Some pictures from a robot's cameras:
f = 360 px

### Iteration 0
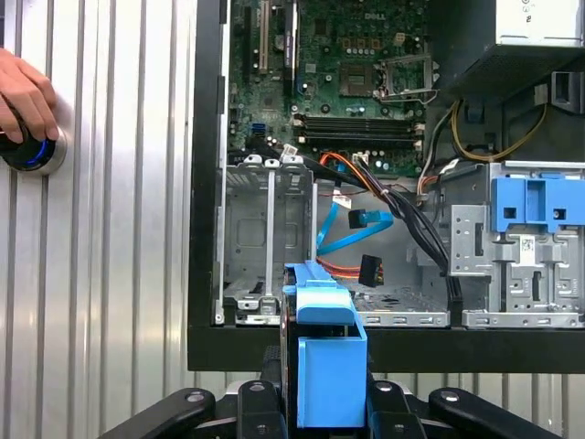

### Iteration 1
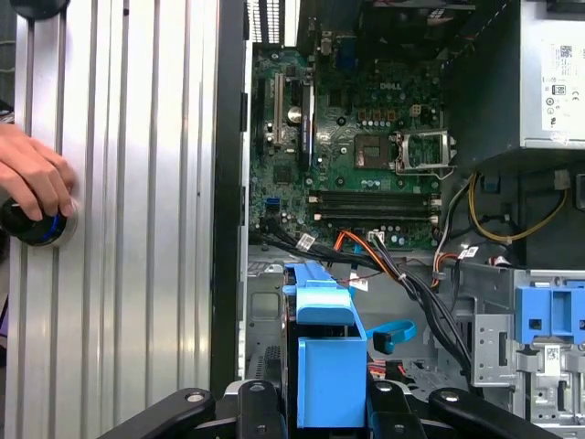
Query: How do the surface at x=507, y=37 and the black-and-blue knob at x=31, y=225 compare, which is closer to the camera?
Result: the surface at x=507, y=37
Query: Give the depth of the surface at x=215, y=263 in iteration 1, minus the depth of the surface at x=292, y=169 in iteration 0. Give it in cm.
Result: -4.3 cm
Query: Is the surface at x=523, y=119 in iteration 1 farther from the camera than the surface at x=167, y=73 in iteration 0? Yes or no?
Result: no
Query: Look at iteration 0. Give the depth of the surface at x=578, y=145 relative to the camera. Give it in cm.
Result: 32.6 cm
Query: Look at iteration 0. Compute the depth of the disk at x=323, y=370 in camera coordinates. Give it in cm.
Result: 10.9 cm
